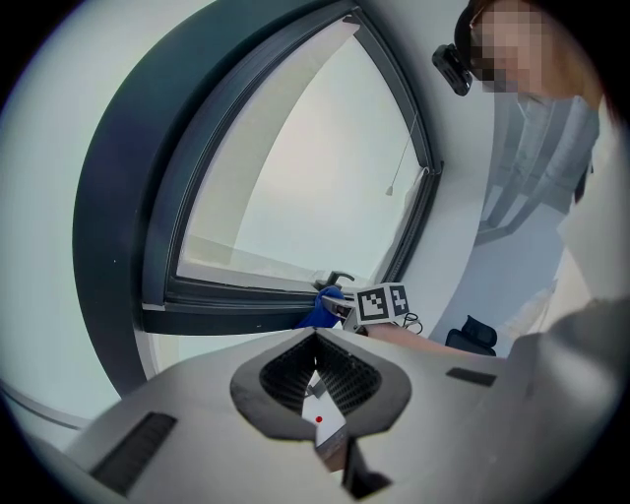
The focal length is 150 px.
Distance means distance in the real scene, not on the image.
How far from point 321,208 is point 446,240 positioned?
2.140 feet

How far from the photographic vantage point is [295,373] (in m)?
0.079

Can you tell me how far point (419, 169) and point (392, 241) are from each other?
42.5 centimetres

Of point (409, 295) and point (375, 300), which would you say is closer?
point (375, 300)

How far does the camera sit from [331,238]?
416 millimetres

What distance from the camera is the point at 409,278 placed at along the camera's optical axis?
668mm

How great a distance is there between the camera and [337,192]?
36.4 centimetres

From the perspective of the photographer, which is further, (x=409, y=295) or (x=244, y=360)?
(x=409, y=295)

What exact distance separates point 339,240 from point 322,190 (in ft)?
0.529

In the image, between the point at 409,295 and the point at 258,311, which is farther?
the point at 409,295

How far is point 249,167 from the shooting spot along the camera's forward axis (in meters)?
0.223

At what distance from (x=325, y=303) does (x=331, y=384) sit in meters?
0.263

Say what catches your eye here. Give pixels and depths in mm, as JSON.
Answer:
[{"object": "cloth", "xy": [322, 309], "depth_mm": 354}]

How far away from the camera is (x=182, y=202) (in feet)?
0.455

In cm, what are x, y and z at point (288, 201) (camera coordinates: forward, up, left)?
(29.5, 10.8, 5.1)

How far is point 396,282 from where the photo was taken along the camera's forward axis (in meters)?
0.693

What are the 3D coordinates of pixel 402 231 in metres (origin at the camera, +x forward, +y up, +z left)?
(0.670, 0.109, -0.438)

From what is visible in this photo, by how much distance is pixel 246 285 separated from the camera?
254 millimetres
